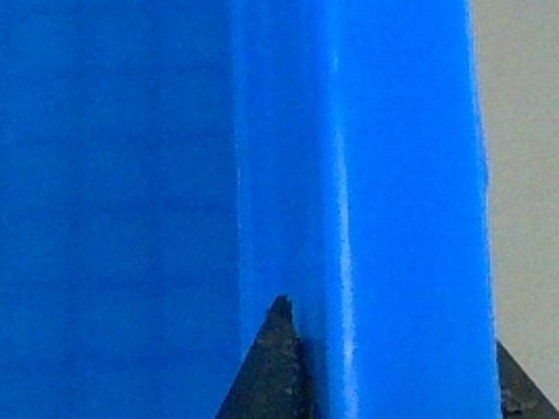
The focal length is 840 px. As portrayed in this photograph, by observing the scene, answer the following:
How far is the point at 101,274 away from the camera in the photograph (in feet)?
0.755

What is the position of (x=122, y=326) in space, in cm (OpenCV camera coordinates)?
(-4.2, 3.1, 22.8)

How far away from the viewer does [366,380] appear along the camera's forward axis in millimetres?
75

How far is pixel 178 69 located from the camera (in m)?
0.243

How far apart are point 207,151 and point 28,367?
75mm

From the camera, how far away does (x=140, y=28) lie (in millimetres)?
246

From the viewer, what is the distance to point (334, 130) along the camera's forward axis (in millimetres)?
79

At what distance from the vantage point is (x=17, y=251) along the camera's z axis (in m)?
0.230

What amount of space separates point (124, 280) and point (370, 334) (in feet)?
0.531

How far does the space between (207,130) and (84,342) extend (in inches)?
2.64

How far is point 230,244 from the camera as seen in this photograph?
23.3 centimetres

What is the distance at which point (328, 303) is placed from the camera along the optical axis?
7.8 centimetres

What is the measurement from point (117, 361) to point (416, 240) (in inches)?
6.35

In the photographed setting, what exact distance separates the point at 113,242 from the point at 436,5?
16.6 cm

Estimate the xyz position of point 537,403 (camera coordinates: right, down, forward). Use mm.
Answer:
(24, 18, 78)

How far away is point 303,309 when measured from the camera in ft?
0.285

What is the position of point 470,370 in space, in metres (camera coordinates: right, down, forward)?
(0.017, 0.014, 0.076)

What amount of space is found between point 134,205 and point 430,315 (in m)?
0.167
